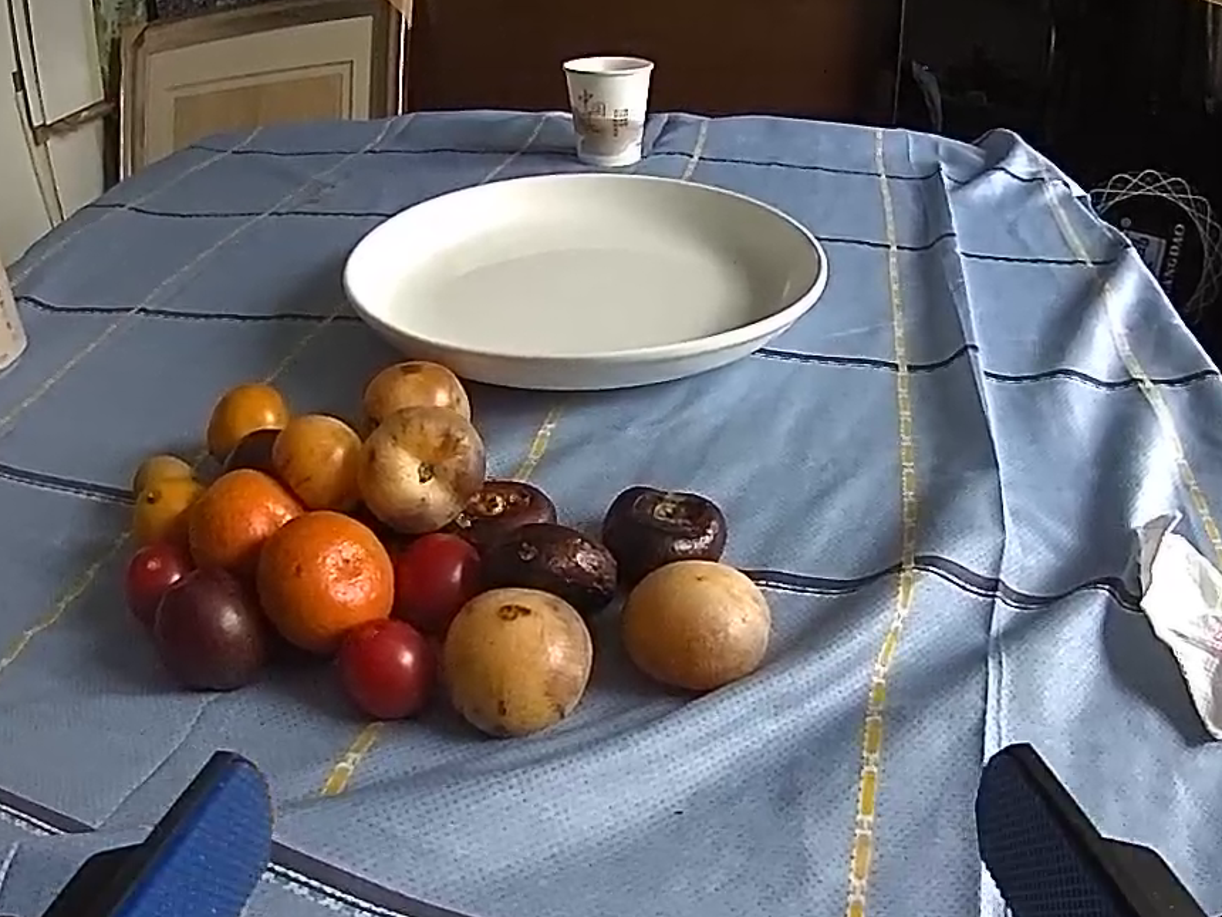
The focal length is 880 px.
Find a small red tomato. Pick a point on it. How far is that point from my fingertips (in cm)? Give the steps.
Where the fingertips would meet: at (637, 753), depth ≈ 12.9 cm
Small red tomato: at (382, 660), depth ≈ 24.9 cm
Forward = object depth − fingertip depth = 24.9 − 12.9 = 12.0 cm
Right of the fingertips ≈ -7.4 cm
Down from the fingertips ≈ 0.7 cm
Total distance = √(forward² + right² + down²) = √(12.0² + (-7.4)² + 0.7²) = 14.1 cm
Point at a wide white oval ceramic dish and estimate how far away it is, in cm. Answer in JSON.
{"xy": [533, 282], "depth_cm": 49.1}
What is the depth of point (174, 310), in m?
0.49
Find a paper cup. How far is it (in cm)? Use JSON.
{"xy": [604, 83], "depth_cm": 63.0}
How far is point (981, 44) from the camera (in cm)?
116.2
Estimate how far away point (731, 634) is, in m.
0.26
